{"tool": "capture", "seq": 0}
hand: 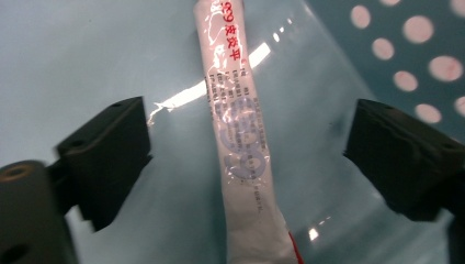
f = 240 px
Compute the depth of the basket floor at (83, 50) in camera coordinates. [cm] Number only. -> 10.8
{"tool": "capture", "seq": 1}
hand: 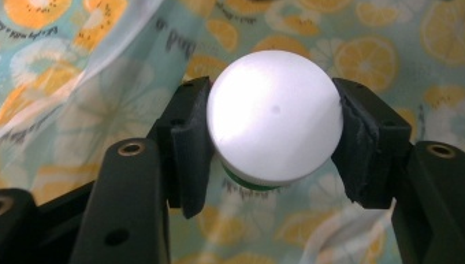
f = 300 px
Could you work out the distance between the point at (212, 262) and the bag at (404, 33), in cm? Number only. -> 21.6
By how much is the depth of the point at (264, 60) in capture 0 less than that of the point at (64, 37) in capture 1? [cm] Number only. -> 11.6
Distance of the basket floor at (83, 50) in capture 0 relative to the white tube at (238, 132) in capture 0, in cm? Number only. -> 8.2
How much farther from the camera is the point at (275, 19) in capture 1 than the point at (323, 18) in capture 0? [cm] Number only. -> 13.4
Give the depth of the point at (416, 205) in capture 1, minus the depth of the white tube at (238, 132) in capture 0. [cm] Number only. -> -2.3
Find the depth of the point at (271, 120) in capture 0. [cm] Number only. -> 10.8
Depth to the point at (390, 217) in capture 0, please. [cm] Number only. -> 10.9
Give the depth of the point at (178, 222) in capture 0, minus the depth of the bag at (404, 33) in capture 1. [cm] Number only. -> -11.4
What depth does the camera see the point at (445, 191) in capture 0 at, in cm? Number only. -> 6.1
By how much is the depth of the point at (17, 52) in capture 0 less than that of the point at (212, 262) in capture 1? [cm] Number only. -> 6.9
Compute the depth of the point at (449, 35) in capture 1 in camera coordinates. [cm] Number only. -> 19.8
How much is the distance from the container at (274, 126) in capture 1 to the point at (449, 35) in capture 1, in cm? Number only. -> 19.7
